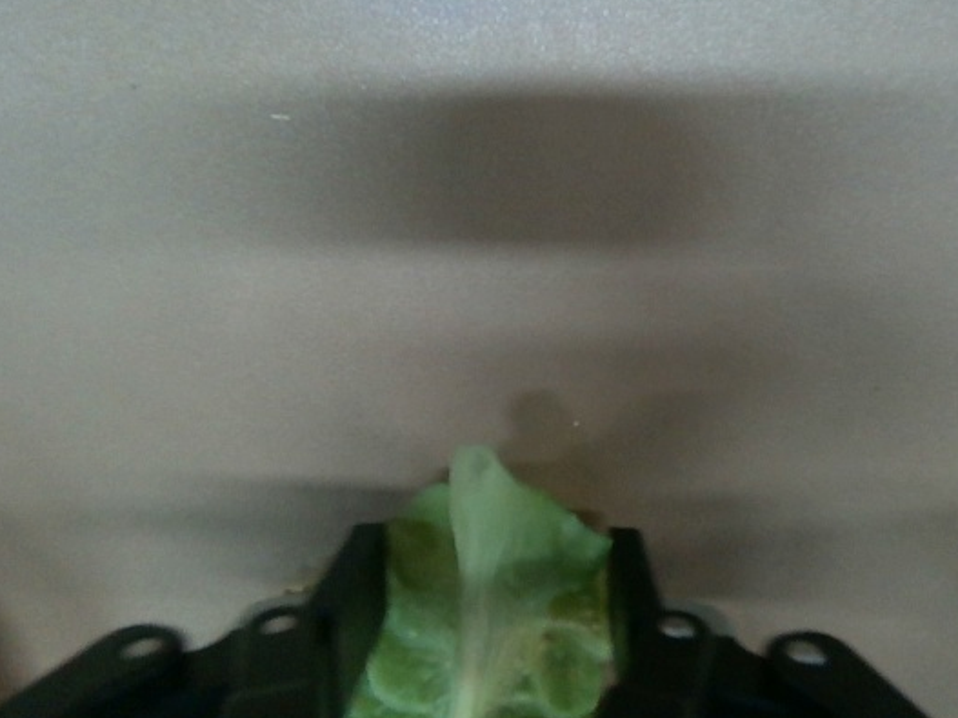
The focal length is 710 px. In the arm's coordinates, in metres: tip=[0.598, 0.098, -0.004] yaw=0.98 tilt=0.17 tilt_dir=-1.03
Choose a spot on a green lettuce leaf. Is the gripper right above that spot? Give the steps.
Green lettuce leaf: pixel (491, 653)
Where the gripper would land: (499, 566)
Error right in the image ~ 0.000 m
Error up in the image ~ -0.009 m
Image right, in the arm's axes = (cos(yaw), sin(yaw)) = (cos(0.98), sin(0.98)) = (0.557, 0.830)
Image up, in the arm's axes = (-sin(yaw), cos(yaw)) = (-0.830, 0.557)
Move = error right * image right + error up * image up = 0.000 * (0.557, 0.830) + (-0.009) * (-0.830, 0.557) = (0.007, -0.005) m
Goal = tip + move = (0.598, 0.098) + (0.007, -0.005) = (0.605, 0.093) m
Length of the move = sqrt(0.007**2 + (-0.005)**2) = 0.009 m
Lined up (within 0.02 m)? 0.009 < 0.02, so yes
